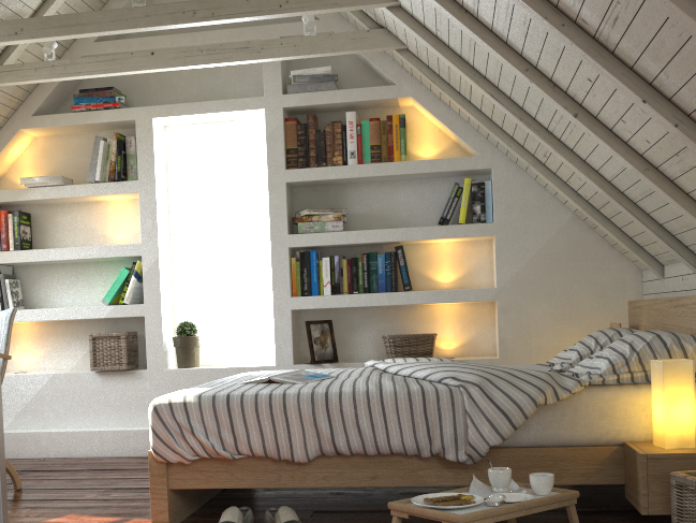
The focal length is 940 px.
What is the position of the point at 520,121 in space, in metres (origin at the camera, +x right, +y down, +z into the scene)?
(0.65, -0.52, 3.71)

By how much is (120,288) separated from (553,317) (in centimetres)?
227

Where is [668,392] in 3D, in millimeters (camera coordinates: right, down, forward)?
(903, 372, 2706)

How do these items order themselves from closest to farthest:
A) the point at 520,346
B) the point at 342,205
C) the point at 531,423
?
the point at 531,423 < the point at 520,346 < the point at 342,205

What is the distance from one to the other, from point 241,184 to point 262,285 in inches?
22.8

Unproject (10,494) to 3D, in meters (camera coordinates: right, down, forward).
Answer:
(-1.41, 0.97, 3.80)

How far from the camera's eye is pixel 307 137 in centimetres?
493

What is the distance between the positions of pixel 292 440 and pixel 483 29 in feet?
4.74

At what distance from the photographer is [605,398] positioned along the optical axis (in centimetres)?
290

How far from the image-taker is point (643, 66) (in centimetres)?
241

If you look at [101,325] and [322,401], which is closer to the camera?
[322,401]

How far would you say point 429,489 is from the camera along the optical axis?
3653 mm

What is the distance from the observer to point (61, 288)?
17.1 ft

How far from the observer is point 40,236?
5243mm

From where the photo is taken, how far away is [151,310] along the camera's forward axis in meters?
4.94

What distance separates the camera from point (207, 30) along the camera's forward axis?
520cm

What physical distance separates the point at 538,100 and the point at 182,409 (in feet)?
5.37

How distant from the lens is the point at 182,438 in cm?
297

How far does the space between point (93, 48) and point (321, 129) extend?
4.19 feet

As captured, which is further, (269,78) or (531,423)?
(269,78)

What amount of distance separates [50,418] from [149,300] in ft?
2.80

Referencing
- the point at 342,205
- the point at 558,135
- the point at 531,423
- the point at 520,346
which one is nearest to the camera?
the point at 531,423

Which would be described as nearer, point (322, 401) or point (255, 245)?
point (322, 401)
